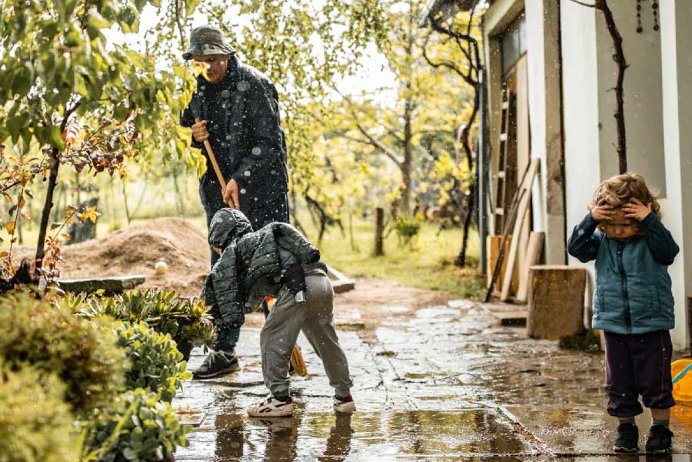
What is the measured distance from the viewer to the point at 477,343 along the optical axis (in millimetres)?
6805

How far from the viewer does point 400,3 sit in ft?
51.0

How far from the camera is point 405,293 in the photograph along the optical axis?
10.4m

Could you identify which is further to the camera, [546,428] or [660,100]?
[660,100]

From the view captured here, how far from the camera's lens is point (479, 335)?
7203mm

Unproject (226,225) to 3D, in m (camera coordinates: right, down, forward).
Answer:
(-0.61, -0.03, 4.30)

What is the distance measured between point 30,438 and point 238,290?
7.41 ft

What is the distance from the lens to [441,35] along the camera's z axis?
1424cm

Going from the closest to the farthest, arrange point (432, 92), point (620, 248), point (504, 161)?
point (620, 248), point (504, 161), point (432, 92)

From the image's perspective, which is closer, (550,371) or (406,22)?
(550,371)

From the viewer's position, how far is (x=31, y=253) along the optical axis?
34.7 feet

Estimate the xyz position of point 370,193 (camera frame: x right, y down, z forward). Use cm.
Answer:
(80, -120, 2730)

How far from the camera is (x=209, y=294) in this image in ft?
14.0

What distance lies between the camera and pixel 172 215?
873 inches

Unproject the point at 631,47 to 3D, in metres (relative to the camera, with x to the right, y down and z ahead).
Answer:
(2.11, -1.36, 6.26)

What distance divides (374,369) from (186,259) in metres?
5.14

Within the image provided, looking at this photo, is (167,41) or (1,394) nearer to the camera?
(1,394)

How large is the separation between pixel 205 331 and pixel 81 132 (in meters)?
1.13

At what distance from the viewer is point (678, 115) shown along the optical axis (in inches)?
209

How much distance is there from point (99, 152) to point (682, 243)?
3.68 meters

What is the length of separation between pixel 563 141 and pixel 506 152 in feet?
7.93

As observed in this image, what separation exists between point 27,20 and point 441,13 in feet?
28.4

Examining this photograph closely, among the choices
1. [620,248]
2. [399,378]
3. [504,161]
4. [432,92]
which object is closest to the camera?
[620,248]
